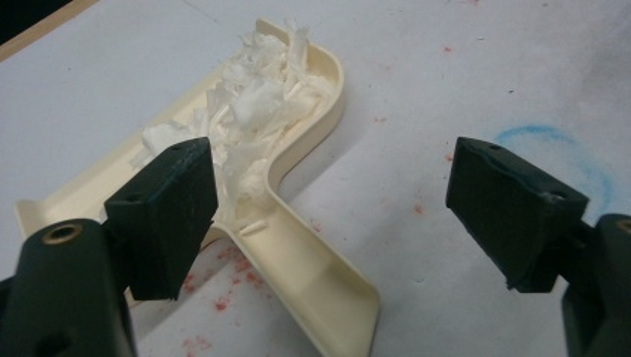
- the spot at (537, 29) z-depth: 17 cm
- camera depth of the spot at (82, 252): 6 cm
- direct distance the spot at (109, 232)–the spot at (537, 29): 21 cm
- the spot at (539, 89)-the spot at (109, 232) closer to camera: The spot at (109, 232)
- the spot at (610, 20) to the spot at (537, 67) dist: 5 cm
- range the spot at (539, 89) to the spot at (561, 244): 11 cm
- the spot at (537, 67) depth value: 16 cm
